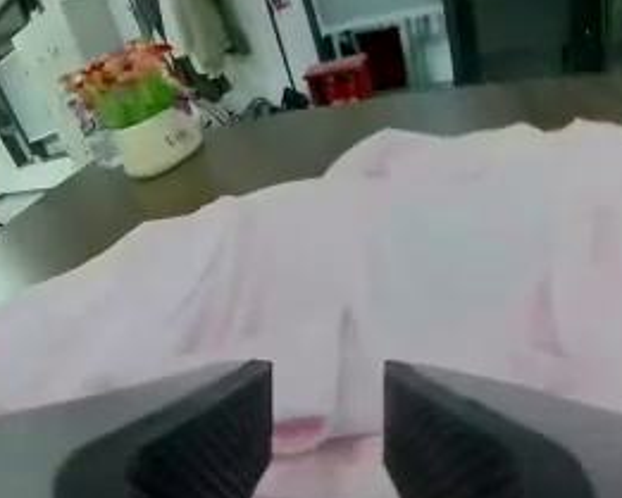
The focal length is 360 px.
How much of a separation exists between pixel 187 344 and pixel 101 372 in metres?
0.057

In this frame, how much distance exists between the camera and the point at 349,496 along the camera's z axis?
0.119 metres

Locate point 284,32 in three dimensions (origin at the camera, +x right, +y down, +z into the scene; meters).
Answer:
(-0.172, -1.348, 1.983)

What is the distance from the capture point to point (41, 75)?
8.025 ft

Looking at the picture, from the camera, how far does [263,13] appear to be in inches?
76.36

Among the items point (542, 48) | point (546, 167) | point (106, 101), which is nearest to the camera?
point (546, 167)

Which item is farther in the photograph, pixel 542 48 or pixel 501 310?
pixel 542 48

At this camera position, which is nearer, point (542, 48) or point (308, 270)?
point (308, 270)

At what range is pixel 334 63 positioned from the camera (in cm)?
186.5

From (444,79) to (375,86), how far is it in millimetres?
508

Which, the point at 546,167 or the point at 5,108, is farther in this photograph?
the point at 5,108

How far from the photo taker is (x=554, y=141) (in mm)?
252

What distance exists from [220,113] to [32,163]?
4.595 meters

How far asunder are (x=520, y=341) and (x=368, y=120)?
1.133ft

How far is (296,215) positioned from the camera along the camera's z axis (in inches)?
10.82

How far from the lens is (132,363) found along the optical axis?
0.646 ft

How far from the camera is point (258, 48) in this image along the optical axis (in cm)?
212.7

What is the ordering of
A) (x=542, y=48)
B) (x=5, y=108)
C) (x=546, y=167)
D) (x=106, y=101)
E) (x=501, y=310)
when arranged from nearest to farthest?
(x=501, y=310) → (x=546, y=167) → (x=106, y=101) → (x=542, y=48) → (x=5, y=108)

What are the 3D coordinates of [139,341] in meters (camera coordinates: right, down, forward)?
(-0.104, 0.059, 0.209)

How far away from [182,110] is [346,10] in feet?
7.094

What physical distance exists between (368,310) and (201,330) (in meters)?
0.097

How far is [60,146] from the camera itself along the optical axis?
13.974 feet

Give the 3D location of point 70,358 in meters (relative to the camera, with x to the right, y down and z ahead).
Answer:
(-0.158, 0.077, 0.214)
